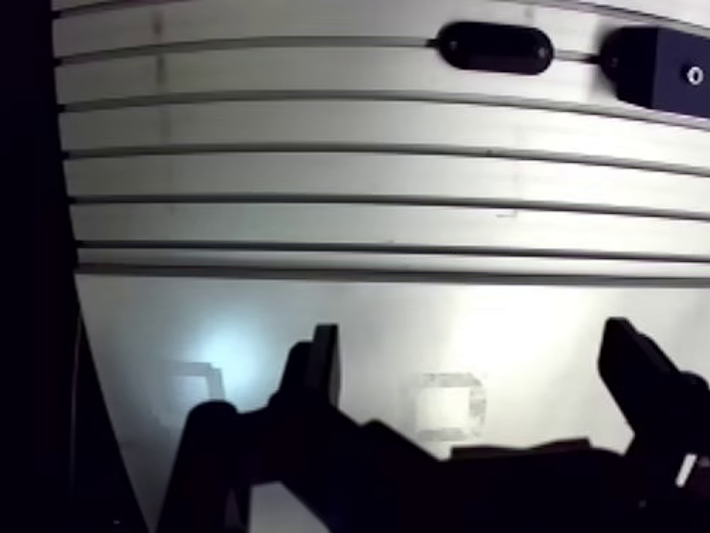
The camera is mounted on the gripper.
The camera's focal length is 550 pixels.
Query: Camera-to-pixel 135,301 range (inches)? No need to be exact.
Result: 22
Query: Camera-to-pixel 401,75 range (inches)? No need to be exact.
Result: 19
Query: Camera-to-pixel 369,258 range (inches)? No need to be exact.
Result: 21
